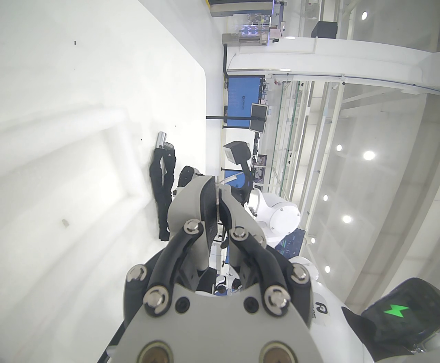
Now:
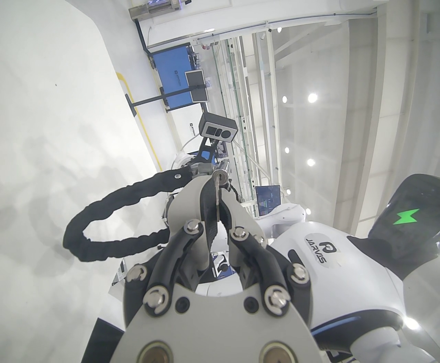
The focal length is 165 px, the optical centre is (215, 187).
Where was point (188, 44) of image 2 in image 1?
[263, 76]
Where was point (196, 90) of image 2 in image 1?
[256, 121]
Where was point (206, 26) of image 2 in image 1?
[284, 65]
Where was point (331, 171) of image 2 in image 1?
[366, 236]
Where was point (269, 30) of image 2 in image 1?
[343, 83]
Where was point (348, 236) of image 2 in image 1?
[342, 307]
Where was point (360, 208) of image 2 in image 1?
[384, 286]
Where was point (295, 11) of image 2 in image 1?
[375, 71]
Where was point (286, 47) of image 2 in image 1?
[356, 101]
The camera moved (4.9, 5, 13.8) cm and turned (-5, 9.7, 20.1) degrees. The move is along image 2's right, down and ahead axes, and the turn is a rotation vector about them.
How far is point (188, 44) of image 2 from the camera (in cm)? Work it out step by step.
Same point in image 1: (263, 76)
Lens distortion: too large to triangulate
Estimated depth: about 336.1 cm
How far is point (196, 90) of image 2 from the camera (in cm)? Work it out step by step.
Same point in image 1: (256, 121)
Lens distortion: small
Corrected for the turn = (256, 121) rotated by (5, -9.7, -20.1) degrees = (201, 99)
Parallax in y = 99 - 90 = 9 px, too small to triangulate
Estimated depth: about 221.7 cm
